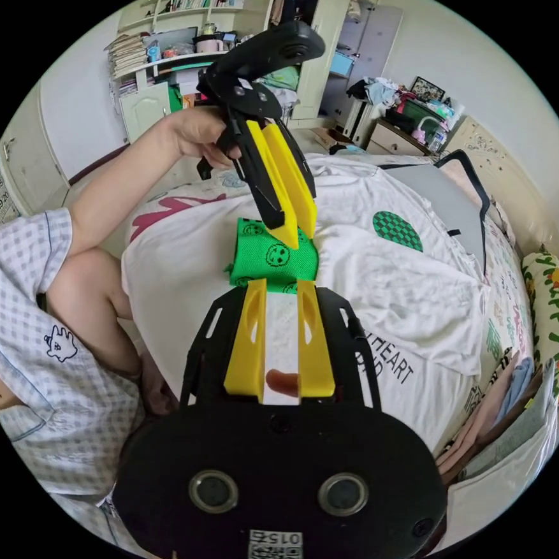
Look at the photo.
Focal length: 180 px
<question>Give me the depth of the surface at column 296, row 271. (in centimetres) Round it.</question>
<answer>Estimated at 20 centimetres.</answer>
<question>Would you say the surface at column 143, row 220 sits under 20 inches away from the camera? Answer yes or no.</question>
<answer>Yes</answer>
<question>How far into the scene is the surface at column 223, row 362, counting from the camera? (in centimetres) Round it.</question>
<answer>Roughly 7 centimetres.</answer>
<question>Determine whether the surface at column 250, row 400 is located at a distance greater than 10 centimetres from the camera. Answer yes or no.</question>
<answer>No</answer>
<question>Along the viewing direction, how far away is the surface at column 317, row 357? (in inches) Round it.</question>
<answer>Approximately 3 inches.</answer>
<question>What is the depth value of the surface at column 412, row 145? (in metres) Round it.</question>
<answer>It's roughly 1.03 metres from the lens.</answer>
